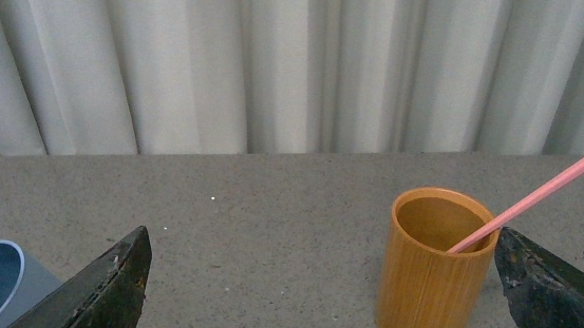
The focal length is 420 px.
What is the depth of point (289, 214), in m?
0.535
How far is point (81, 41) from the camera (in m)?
0.553
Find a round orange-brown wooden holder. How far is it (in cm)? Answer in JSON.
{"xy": [431, 286], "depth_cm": 32.3}
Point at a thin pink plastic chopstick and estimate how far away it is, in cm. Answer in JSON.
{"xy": [515, 209], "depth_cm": 31.1}
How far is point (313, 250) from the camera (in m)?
0.480
